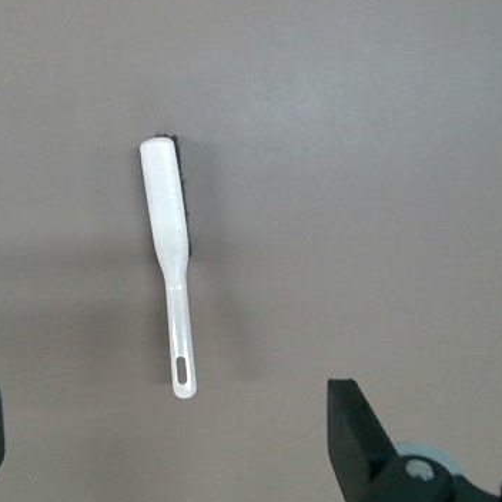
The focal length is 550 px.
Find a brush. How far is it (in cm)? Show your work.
Location: (164, 193)
Edge pixels: (157, 137), (190, 396)
Apparent size = √((190 − 157)² + (396 − 137)²) = 261 px
Real size ≈ 28.1 cm
Depth = focal length × real size / apparent size = 550 × 28.1 / 261 = 59.2 cm
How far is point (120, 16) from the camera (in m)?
0.63
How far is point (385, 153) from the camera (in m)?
0.63
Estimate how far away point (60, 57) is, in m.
0.64
